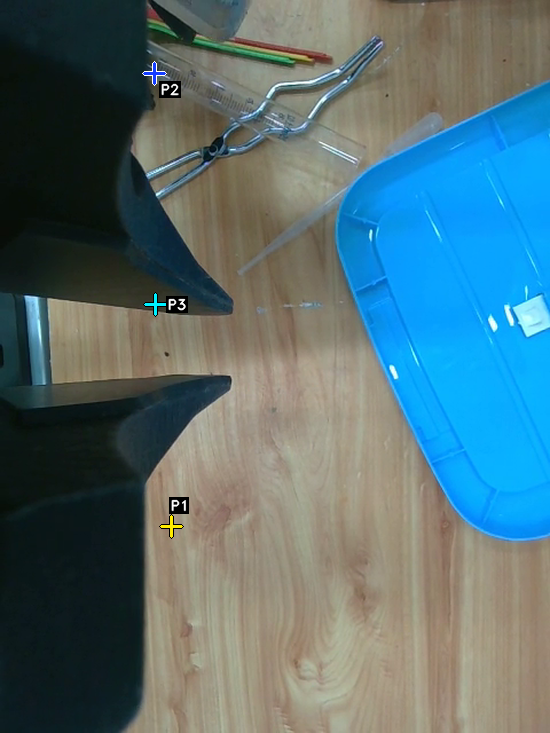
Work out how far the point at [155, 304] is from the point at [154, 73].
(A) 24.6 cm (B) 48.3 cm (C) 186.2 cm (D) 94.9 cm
A
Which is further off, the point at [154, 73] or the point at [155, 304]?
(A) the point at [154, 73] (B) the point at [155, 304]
A
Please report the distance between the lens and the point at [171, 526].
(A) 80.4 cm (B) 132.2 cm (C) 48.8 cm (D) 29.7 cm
D
